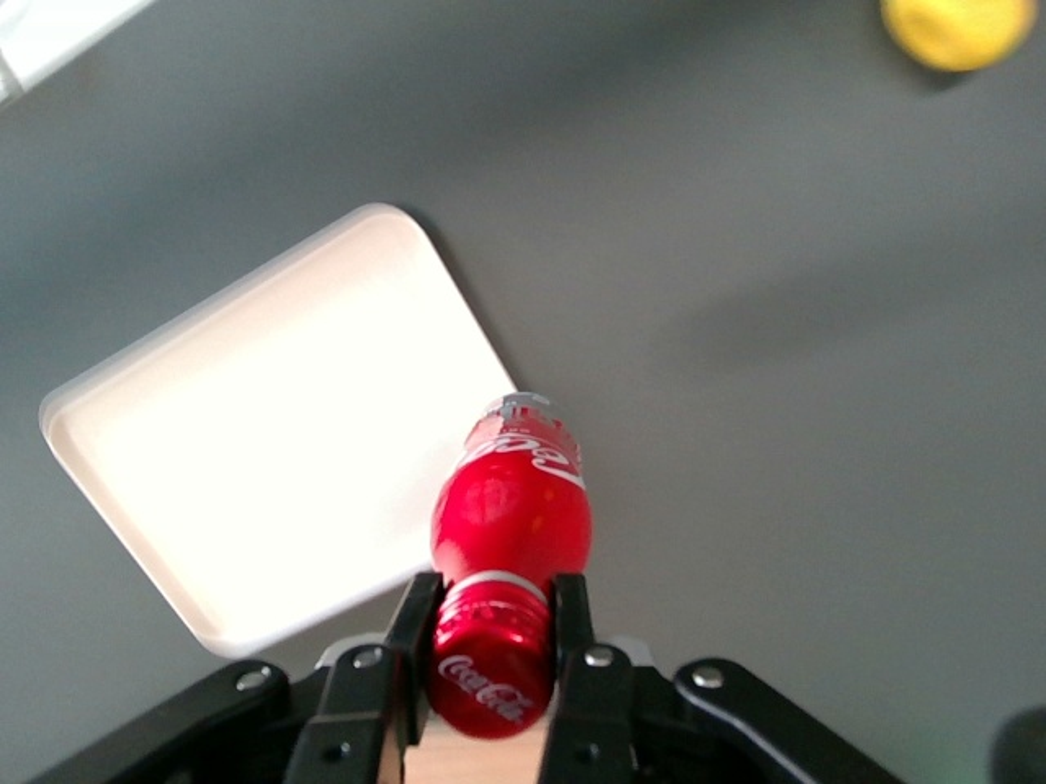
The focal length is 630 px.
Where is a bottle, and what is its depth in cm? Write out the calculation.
Pixel: (514, 515)
Edge pixels: (433, 563), (581, 566)
Size in pixels = √((581 − 433)² + (566 − 563)²) = 148 px
Real size ≈ 3.8 cm
Depth = focal length × real size ÷ size in pixels = 630 × 3.8 ÷ 148 = 16.2 cm
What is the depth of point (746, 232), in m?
0.438
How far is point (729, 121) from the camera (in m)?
0.420
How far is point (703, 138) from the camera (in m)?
0.424
